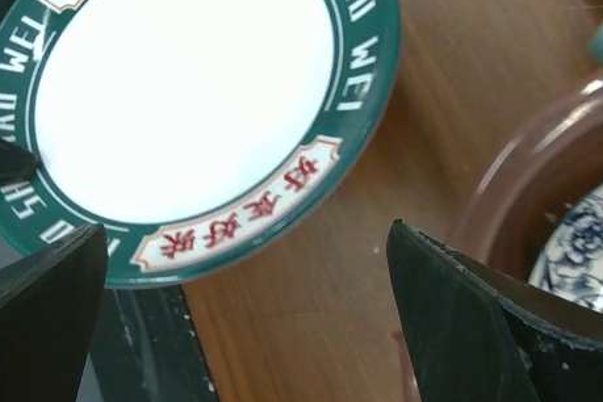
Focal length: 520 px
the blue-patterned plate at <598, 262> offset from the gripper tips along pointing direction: 4.6 cm.
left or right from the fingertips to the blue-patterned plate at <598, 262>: Right.
